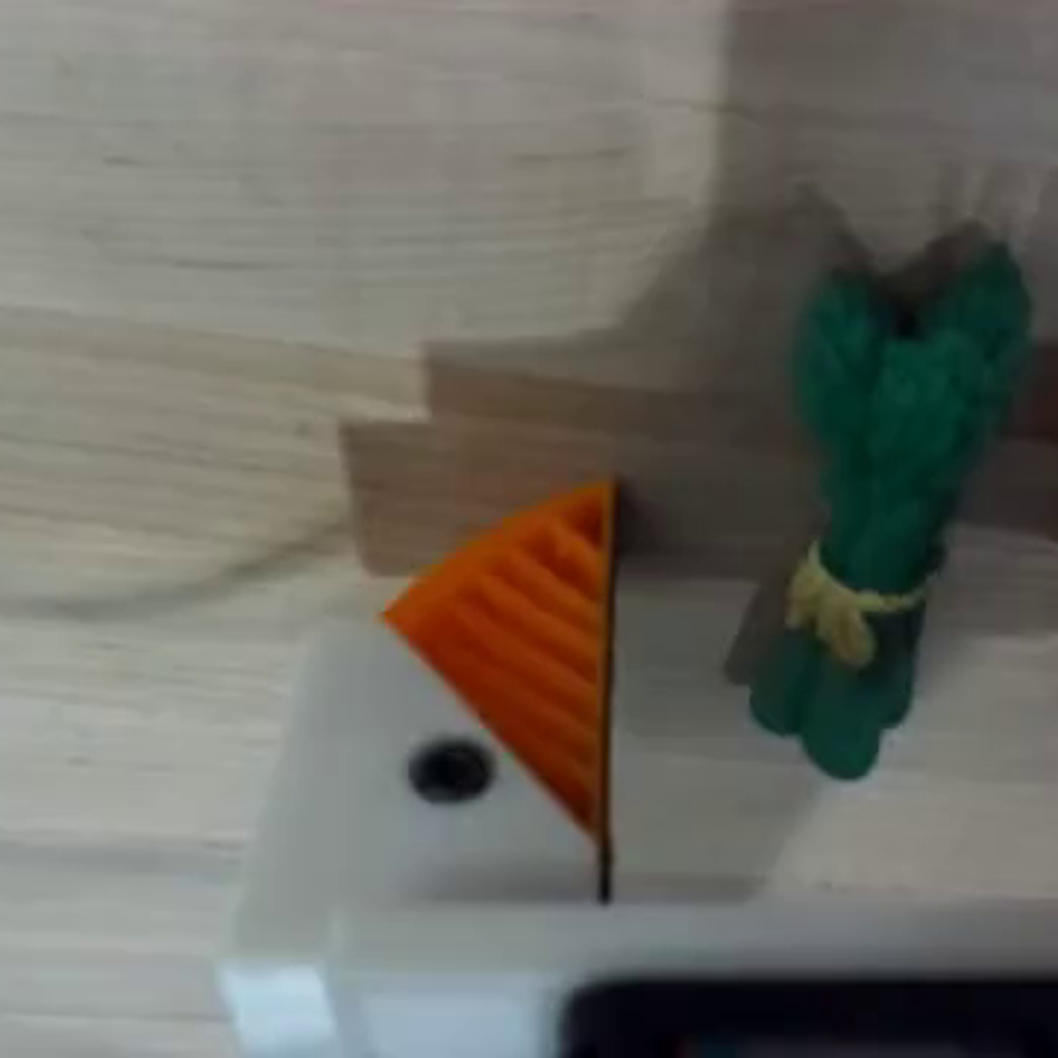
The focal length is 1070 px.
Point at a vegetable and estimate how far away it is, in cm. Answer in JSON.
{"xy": [886, 509], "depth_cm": 17.3}
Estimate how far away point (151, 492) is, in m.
0.178
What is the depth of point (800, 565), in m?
0.192
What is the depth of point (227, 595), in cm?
19.0
